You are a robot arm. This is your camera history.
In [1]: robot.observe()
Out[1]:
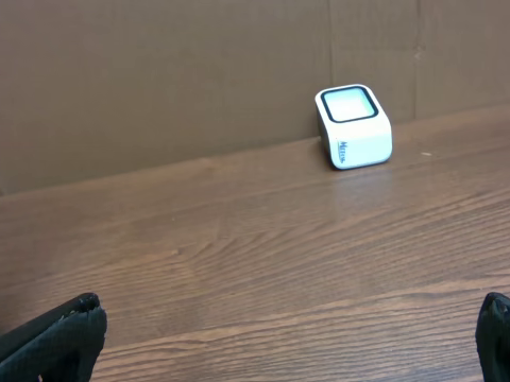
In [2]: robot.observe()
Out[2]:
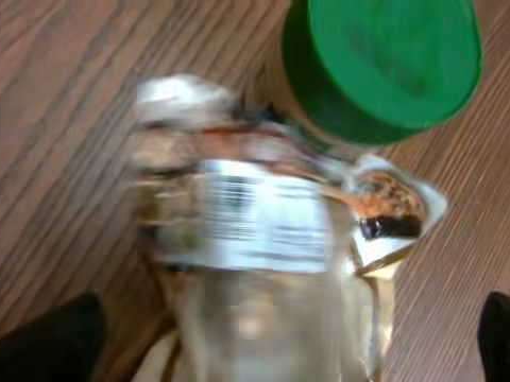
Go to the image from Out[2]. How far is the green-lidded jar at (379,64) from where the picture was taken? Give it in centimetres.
roughly 10.4 cm
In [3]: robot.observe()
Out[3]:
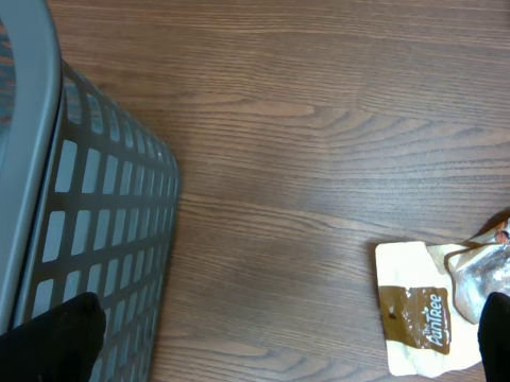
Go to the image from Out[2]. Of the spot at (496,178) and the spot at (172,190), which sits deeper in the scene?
the spot at (496,178)
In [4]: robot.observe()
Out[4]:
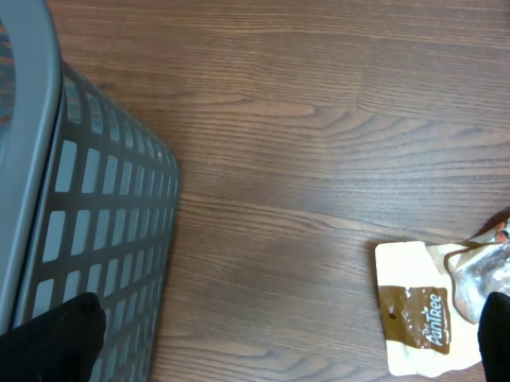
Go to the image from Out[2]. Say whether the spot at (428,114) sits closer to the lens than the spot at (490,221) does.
yes
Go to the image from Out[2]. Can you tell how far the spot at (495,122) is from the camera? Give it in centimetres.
roughly 22.2 cm
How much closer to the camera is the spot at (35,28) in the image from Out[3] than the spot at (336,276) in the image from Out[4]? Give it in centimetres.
24.2 cm
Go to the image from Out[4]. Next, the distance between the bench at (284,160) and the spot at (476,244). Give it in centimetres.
roughly 22.8 cm
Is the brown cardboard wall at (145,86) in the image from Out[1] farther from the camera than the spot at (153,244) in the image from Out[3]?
yes
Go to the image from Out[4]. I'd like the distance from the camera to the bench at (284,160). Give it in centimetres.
roughly 40.2 cm
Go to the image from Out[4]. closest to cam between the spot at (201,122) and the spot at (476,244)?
the spot at (476,244)
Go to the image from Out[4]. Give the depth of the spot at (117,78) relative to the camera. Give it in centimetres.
roughly 44.2 cm
